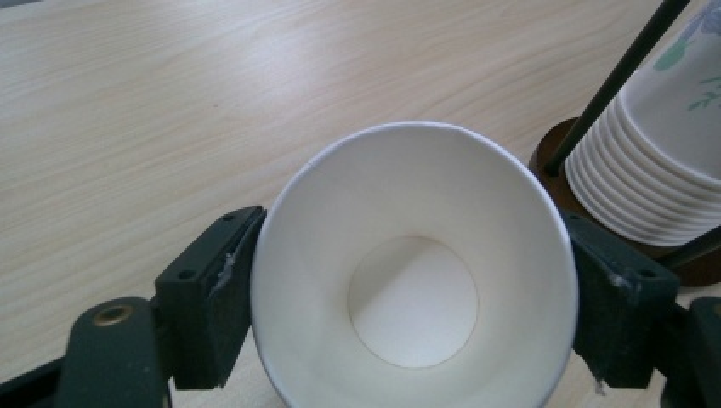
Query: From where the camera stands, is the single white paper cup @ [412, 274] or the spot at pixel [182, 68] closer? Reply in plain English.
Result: It's the single white paper cup @ [412, 274].
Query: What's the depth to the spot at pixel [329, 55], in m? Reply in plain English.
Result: Roughly 0.26 m.
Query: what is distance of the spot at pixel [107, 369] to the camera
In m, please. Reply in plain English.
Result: 0.05 m or so.
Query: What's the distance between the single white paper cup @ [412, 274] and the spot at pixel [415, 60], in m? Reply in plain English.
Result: Looks like 0.19 m.
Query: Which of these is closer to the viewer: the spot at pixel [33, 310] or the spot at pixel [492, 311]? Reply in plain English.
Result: The spot at pixel [492, 311] sits closer.
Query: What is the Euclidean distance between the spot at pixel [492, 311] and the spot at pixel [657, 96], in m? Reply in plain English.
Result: About 0.11 m, straight-line.
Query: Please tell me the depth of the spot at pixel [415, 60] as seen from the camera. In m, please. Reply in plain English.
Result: Its depth is about 0.26 m.
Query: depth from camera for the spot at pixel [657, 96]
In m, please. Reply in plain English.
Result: Around 0.14 m.
